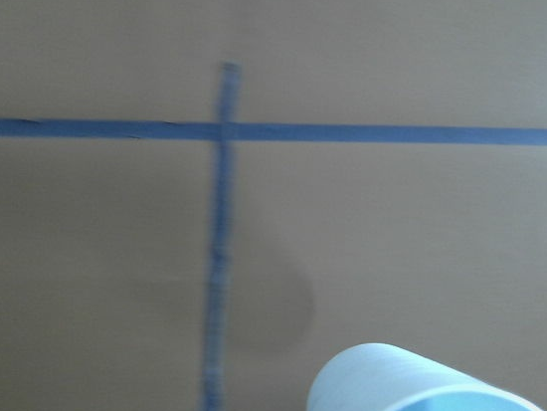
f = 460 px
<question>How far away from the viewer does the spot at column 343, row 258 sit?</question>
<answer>About 26 centimetres</answer>
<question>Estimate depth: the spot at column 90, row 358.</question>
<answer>About 25 centimetres</answer>
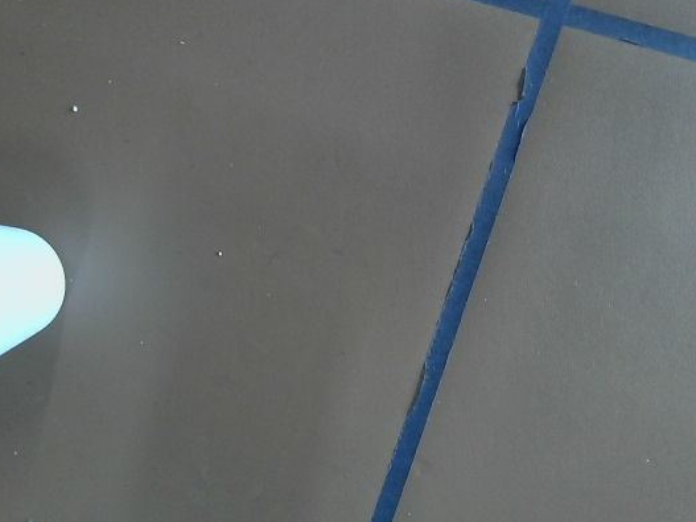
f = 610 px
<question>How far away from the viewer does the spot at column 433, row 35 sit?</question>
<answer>About 29 centimetres</answer>
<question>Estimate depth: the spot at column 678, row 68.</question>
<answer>About 28 centimetres</answer>
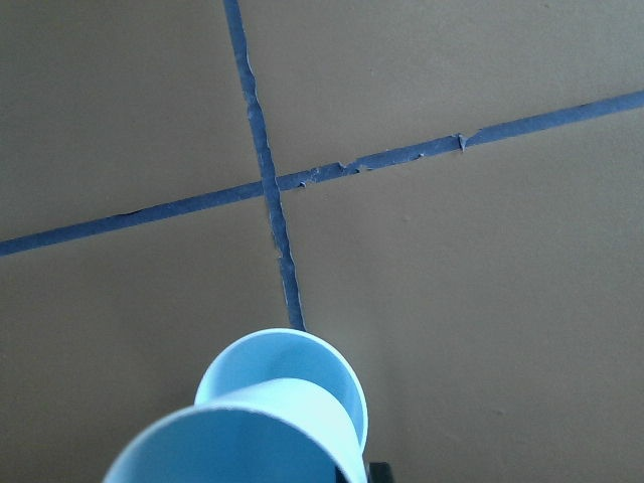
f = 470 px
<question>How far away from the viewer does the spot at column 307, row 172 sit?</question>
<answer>About 30 centimetres</answer>
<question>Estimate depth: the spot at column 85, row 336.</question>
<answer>About 30 centimetres</answer>
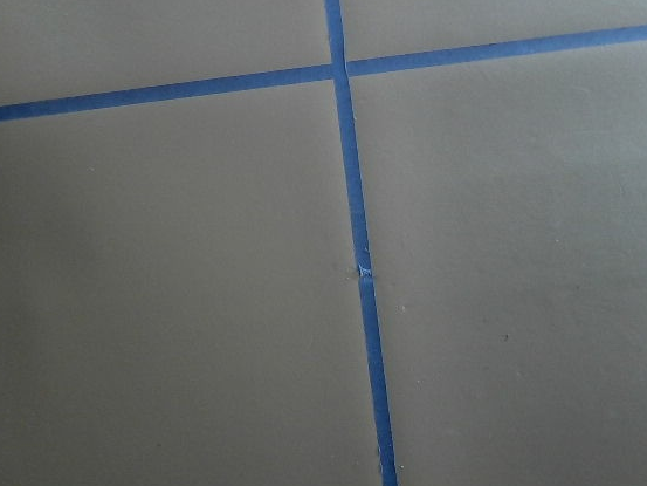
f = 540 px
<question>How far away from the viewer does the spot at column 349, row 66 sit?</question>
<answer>About 36 centimetres</answer>
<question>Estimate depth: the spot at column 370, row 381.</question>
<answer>About 36 centimetres</answer>
